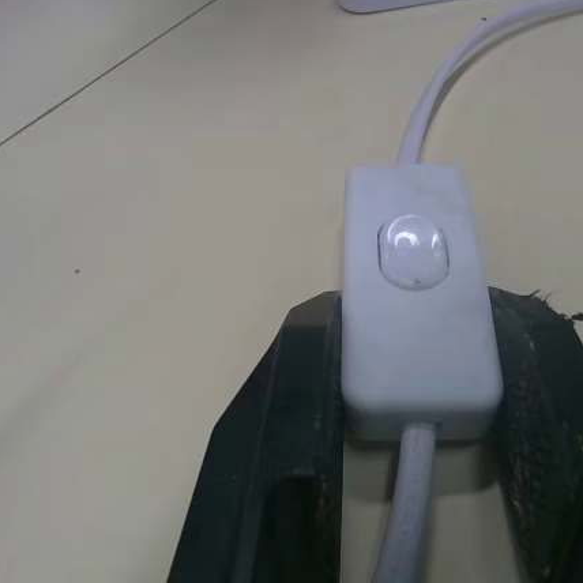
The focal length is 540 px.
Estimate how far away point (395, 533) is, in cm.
7.9
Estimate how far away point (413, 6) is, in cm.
20.5
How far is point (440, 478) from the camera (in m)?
0.080
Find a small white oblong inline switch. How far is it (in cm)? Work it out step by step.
Position in the image: (413, 248)
Endpoints: (379, 253), (447, 253)
Size in the image = 447 − 379 = 68 px
True size ≈ 1.2 cm
Distance = focal length × true size ÷ size in the image = 540 × 1.2 ÷ 68 = 9.5 cm
